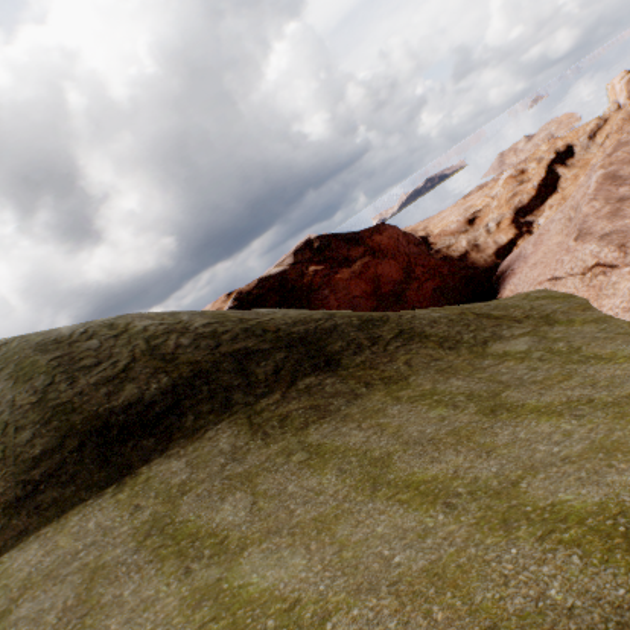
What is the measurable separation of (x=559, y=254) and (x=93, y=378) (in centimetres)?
1939

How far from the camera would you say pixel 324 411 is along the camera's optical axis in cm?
1213

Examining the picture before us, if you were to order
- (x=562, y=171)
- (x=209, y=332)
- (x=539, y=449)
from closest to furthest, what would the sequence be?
1. (x=539, y=449)
2. (x=209, y=332)
3. (x=562, y=171)

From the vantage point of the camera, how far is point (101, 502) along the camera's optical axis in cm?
1109

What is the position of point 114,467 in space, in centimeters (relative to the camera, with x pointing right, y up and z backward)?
(-473, -374, -1205)

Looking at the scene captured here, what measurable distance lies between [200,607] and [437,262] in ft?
99.6

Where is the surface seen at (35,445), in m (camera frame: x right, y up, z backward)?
(-6.99, -3.39, -13.04)

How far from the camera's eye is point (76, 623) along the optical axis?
24.6 ft

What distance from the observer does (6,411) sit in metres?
14.5

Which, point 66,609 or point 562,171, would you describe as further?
point 562,171

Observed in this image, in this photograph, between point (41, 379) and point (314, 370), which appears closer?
point (314, 370)

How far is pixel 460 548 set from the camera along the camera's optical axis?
5197 millimetres

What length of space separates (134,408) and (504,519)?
1076 centimetres

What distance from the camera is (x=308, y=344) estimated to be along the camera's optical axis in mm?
15528

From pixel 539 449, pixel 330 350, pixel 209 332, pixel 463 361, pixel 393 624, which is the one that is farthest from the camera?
pixel 209 332

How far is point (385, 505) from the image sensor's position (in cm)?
715

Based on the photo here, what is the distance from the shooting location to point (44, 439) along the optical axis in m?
13.1

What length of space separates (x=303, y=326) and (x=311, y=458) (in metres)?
7.38

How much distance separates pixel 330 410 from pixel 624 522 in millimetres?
8219

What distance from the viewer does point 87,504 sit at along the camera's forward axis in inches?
443

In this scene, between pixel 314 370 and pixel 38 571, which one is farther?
pixel 314 370

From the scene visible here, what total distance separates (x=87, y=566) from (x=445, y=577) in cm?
703

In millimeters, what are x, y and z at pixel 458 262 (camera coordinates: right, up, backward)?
(10874, 3803, -35866)
